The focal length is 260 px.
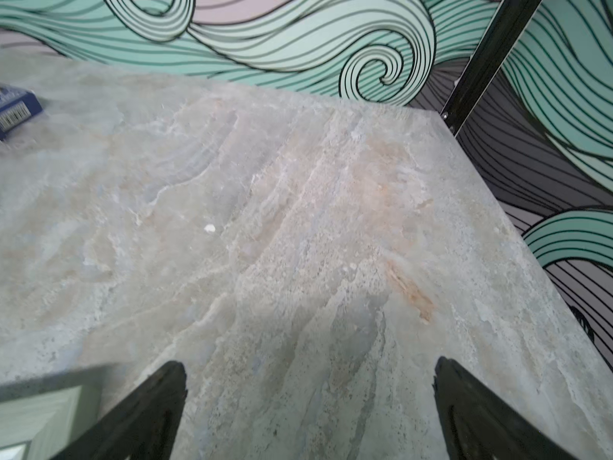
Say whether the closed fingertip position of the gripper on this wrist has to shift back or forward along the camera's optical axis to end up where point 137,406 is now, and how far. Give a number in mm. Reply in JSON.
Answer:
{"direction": "back", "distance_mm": 24}

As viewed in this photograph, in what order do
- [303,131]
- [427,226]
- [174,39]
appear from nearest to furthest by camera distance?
1. [427,226]
2. [303,131]
3. [174,39]

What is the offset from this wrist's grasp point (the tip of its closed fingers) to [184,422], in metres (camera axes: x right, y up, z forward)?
(-0.063, -0.045, 0.040)

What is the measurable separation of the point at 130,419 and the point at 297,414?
0.10 m

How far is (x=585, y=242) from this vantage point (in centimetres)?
27.0

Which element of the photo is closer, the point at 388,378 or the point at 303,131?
the point at 388,378

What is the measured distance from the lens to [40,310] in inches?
5.95

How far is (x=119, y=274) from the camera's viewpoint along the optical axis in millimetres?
172

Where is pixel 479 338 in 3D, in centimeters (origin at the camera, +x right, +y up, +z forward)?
(13.0, -7.6, 19.9)

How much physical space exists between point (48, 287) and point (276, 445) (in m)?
0.17

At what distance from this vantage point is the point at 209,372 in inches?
5.93

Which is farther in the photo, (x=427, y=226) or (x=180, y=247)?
(x=427, y=226)

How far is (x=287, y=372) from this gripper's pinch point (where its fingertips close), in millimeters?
72

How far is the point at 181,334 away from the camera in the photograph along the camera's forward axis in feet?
0.52

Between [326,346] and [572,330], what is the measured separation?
0.691ft

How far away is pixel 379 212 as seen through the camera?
258mm

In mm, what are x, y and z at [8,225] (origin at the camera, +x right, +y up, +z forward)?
(-210, 3, 176)

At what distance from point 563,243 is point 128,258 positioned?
421 millimetres

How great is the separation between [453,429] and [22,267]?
0.25 meters

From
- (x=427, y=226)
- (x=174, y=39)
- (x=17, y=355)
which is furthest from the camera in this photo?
(x=174, y=39)

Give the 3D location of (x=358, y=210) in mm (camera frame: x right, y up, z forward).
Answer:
(51, 18, 254)

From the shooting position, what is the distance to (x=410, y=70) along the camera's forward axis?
41.4cm

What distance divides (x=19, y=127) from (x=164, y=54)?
0.690ft

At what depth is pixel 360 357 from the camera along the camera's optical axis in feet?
0.57

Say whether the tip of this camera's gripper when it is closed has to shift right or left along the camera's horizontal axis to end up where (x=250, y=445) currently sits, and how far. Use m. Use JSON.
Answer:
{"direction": "left", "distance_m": 0.028}

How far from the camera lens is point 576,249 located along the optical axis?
27.7 centimetres

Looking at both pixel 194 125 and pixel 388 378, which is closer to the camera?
pixel 388 378
